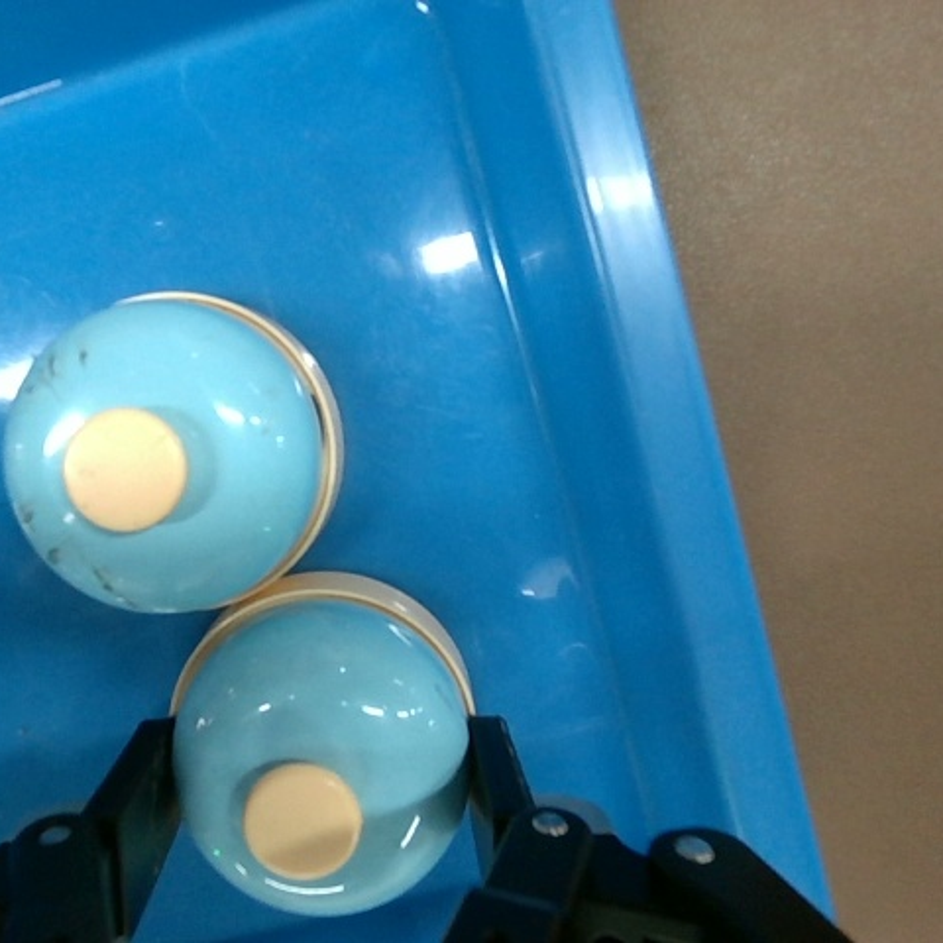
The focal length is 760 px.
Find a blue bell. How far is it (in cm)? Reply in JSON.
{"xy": [313, 757], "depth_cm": 12.5}
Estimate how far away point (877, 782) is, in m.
0.168
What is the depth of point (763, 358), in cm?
15.9
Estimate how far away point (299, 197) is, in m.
0.156
